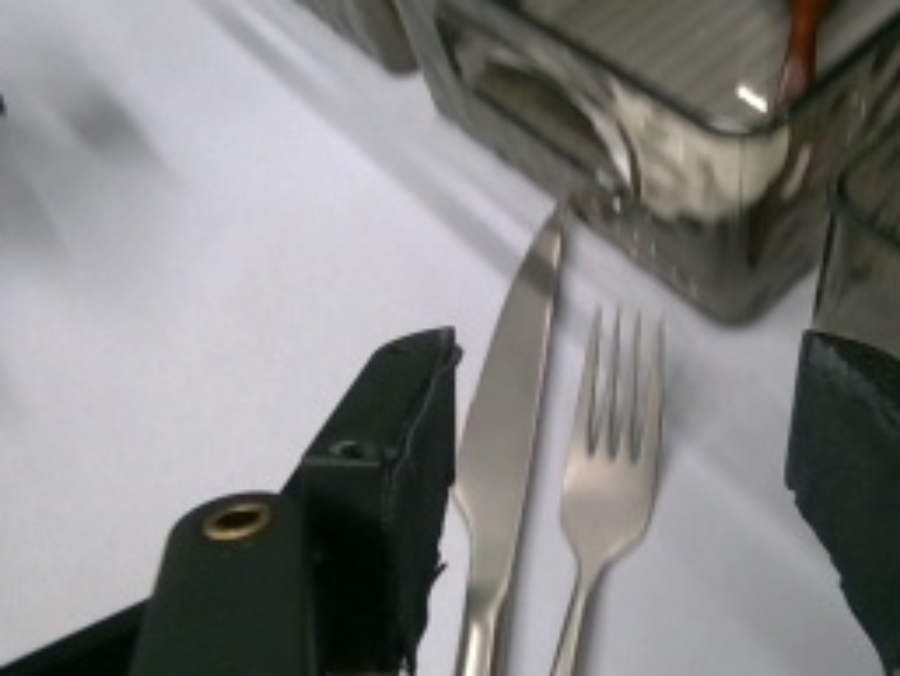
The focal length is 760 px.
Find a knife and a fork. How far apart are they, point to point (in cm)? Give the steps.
Knife: at (495, 453), depth ≈ 20.3 cm
Fork: at (618, 425), depth ≈ 20.3 cm
Offset in the image plane ≈ 3.3 cm
Depth offset = 20.3 - 20.3 = 0.0 cm
Straight-line distance = sqrt(offset in the image plane^2 + depth offset^2) = sqrt(3.3^2 + 0.0^2) = 3.3 cm
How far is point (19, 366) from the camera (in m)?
0.256
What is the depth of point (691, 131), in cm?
15.9
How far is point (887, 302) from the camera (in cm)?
14.7
